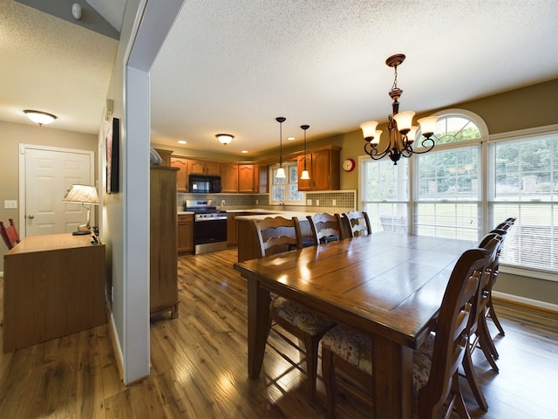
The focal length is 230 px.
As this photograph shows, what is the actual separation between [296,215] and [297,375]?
2.69 metres

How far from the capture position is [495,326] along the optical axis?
7.13 feet

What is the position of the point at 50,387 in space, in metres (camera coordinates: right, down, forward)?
(-1.44, 1.12, 1.45)

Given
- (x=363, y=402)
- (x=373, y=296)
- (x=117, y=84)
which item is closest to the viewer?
(x=373, y=296)

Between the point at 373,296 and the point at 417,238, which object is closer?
the point at 373,296

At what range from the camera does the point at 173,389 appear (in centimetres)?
143

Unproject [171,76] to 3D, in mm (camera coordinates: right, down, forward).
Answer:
(-1112, -1373, 2375)

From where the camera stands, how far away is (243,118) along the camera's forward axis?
3.57 m

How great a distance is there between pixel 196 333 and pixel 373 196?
337 centimetres

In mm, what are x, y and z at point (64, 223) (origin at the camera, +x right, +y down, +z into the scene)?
(-3788, 254, 4055)

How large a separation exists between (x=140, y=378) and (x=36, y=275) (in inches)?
51.8

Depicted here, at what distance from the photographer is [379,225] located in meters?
3.99

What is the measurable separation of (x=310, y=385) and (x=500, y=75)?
333 cm

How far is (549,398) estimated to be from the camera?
1.39 m

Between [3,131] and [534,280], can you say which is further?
[3,131]

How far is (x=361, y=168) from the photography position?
410cm

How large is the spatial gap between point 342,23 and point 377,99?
1509 millimetres

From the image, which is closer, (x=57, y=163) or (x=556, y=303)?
(x=556, y=303)

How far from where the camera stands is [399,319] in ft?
2.65

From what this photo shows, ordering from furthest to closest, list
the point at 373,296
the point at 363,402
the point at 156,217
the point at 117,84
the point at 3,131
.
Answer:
1. the point at 3,131
2. the point at 156,217
3. the point at 117,84
4. the point at 363,402
5. the point at 373,296

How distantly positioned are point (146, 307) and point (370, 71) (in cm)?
278

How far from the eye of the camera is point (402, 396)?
820 mm

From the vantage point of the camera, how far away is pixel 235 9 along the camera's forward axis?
154 cm
